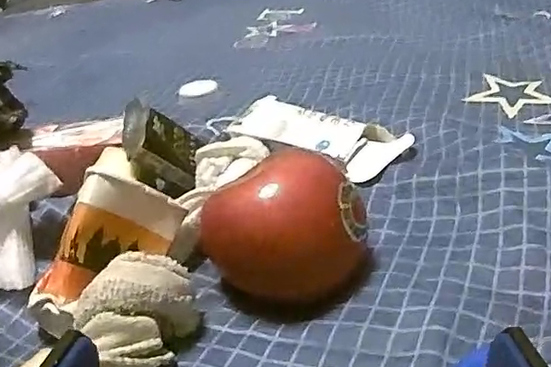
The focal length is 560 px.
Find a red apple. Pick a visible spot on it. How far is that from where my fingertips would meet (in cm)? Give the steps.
Where the fingertips would meet: pixel (298, 337), depth ≈ 12.9 cm
Red apple: pixel (285, 230), depth ≈ 23.6 cm
Ahead = object depth - fingertip depth = 23.6 - 12.9 = 10.7 cm
Right of the fingertips ≈ -0.5 cm
Down from the fingertips ≈ -1.7 cm
Total distance = √(ahead² + right² + down²) = √(10.7² + (-0.5)² + (-1.7)²) = 10.8 cm
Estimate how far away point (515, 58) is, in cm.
47.1
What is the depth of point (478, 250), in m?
0.27
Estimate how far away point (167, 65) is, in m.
0.61
